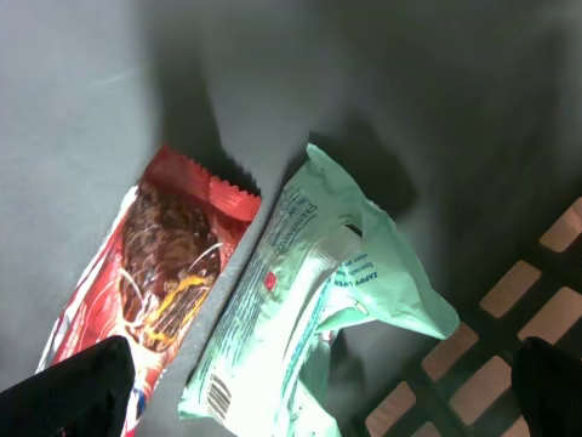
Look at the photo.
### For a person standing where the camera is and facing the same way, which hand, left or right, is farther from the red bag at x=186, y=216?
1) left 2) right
2)

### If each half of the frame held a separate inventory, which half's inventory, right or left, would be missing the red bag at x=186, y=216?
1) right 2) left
1)

